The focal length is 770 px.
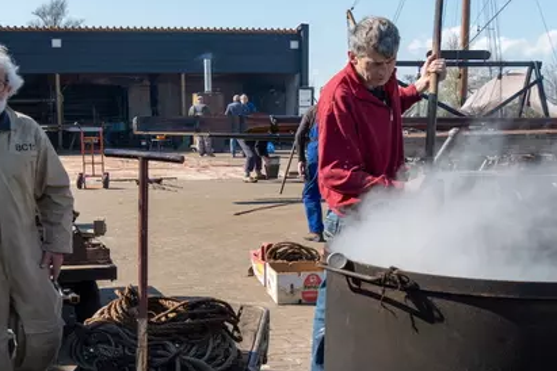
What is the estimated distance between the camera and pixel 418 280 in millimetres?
2631

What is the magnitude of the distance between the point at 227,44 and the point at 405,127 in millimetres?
20548

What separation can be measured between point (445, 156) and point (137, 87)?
26.0 m

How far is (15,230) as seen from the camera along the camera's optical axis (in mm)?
3724

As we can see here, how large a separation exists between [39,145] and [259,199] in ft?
33.9

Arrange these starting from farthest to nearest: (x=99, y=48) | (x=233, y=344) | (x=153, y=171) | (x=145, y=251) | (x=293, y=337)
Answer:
1. (x=99, y=48)
2. (x=153, y=171)
3. (x=293, y=337)
4. (x=233, y=344)
5. (x=145, y=251)

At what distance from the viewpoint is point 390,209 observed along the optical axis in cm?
343

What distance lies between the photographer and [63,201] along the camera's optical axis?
158 inches

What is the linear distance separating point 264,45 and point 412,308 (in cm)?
2738

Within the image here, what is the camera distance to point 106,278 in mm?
5599

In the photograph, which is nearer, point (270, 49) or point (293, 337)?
point (293, 337)

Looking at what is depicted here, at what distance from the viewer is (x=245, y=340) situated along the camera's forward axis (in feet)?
15.2

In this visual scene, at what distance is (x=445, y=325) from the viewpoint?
2616 millimetres

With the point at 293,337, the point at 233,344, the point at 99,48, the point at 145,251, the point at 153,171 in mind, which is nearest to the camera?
the point at 145,251

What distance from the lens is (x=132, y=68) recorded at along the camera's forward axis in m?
28.5

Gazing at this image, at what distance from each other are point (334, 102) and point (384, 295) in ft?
3.73

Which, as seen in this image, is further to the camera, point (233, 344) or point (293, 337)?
point (293, 337)

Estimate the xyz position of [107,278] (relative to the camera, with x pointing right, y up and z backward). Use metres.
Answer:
(-1.26, -0.68, -5.60)

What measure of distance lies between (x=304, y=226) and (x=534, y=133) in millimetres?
3747

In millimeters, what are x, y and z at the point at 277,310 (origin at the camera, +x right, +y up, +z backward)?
(-12, -1068, -6565)

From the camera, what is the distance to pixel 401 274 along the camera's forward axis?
8.66ft

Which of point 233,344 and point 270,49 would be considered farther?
point 270,49

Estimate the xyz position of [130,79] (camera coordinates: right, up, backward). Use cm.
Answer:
(-575, 413, -3007)
